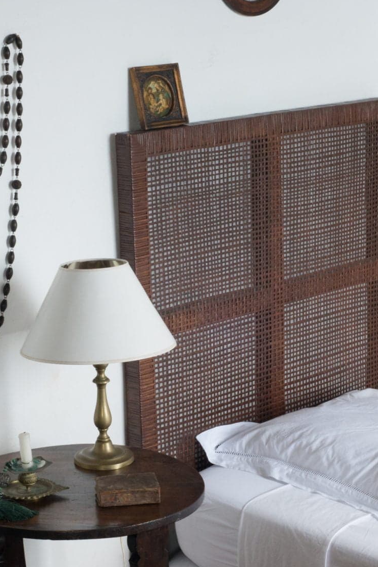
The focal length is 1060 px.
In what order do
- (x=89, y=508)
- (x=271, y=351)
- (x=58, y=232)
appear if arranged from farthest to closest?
(x=271, y=351) → (x=58, y=232) → (x=89, y=508)

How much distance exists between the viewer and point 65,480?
7.47ft

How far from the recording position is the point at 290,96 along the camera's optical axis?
3.04m

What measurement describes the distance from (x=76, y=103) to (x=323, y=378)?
1.17 m

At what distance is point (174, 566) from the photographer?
2738 millimetres

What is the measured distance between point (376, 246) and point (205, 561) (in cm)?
117

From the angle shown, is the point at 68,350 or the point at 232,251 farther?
the point at 232,251

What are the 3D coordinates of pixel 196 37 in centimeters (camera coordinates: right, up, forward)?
(2, 63, 277)

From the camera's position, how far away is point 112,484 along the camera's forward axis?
2146 mm

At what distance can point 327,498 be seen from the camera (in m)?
2.56

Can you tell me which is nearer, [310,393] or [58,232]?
[58,232]

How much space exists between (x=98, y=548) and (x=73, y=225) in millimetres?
825

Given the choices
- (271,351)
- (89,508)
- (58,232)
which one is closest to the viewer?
(89,508)

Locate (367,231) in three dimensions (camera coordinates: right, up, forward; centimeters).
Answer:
(55, 16, 327)

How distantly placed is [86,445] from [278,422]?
1.91 feet

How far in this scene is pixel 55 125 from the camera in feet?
8.22

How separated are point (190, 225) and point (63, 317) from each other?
63 centimetres

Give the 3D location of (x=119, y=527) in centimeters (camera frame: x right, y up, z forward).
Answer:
(-13, -47, 202)

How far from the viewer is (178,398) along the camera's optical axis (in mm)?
2759

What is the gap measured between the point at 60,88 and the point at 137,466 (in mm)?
885

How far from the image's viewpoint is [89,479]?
228 centimetres

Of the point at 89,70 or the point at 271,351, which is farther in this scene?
the point at 271,351

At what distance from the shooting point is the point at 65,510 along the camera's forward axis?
2115 millimetres
